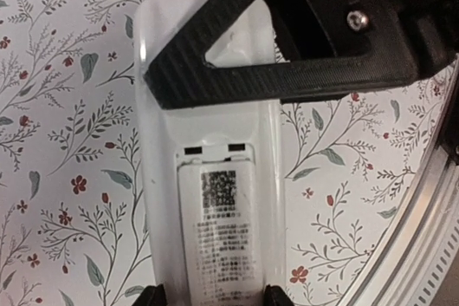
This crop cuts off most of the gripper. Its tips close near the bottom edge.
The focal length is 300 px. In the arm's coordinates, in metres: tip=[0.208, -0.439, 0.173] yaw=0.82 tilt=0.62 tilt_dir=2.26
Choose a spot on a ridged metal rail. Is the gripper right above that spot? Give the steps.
Ridged metal rail: pixel (405, 274)
Going straight down, the gripper lands at: (213, 301)
Gap right in the picture ≈ 0.236 m
Gap up in the picture ≈ -0.057 m (as if seen from straight overhead; perspective puts the point's pixel above the landing spot)
Picture right, in the arm's axes = (cos(yaw), sin(yaw)) = (cos(0.82), sin(0.82)) = (0.682, 0.731)
Picture up, in the arm's axes = (-sin(yaw), cos(yaw)) = (-0.731, 0.682)
Move = gap right · picture right + gap up · picture up = 0.236 · (0.682, 0.731) + (-0.057) · (-0.731, 0.682) = (0.203, 0.134) m
New position = tip + move = (0.208, -0.439) + (0.203, 0.134) = (0.411, -0.305) m
Length of the move = √(0.203² + 0.134²) = 0.243 m
Lined up (within 0.02 m)? 0.243 ≥ 0.02, so no
